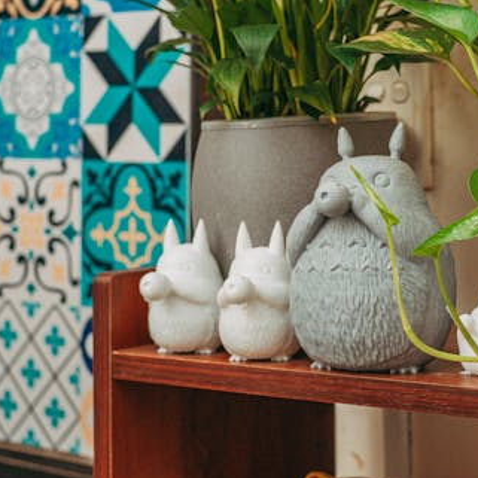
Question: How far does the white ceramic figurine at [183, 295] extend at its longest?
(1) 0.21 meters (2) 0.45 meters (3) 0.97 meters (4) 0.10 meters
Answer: 4

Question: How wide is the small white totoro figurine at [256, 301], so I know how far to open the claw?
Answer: 0.05 meters

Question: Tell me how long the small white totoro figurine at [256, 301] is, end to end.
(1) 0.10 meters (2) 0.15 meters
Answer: 1

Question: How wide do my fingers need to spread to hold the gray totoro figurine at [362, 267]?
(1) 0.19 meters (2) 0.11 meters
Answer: 2

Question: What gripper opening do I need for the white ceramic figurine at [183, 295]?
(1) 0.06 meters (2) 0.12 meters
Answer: 1

